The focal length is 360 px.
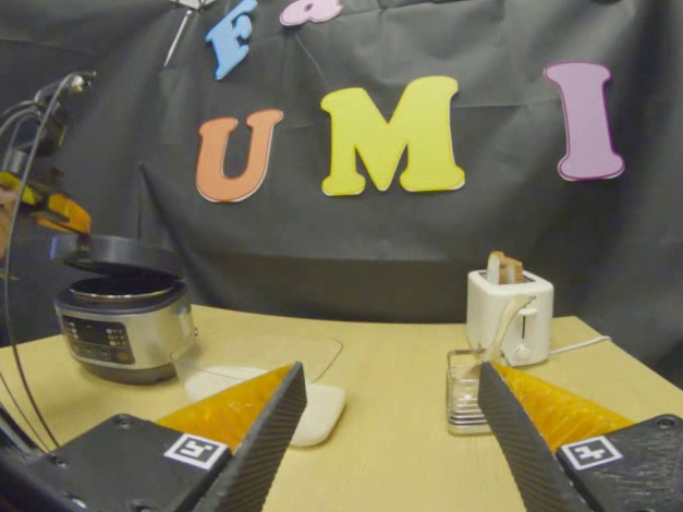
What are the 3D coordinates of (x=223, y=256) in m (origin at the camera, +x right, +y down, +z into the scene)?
(-0.356, 0.004, 1.045)

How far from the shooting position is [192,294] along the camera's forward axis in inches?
45.31

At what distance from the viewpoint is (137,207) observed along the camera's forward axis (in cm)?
120.1

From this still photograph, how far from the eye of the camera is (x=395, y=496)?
0.869 feet

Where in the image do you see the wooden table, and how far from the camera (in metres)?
(395,467), 0.314 metres

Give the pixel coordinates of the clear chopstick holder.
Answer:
[464, 391]

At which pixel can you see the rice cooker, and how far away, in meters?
(122, 326), 0.443 meters

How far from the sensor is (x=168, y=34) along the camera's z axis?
1177 millimetres

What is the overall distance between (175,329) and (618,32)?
1158mm

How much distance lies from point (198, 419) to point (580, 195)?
2.581 ft

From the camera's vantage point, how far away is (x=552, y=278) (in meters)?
0.70

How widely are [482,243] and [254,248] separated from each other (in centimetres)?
60.3

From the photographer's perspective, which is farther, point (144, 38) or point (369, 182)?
point (144, 38)

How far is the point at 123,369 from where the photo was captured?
1.500 feet

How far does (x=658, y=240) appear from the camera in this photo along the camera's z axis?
55.0 centimetres

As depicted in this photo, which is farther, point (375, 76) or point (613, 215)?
point (375, 76)

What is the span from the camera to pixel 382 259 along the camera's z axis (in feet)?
2.76

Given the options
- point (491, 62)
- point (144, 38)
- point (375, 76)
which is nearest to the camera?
point (491, 62)

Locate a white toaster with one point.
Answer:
[509, 315]

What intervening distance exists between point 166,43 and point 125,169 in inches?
27.02

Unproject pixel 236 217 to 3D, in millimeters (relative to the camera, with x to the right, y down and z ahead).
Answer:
(-306, -125, 1011)
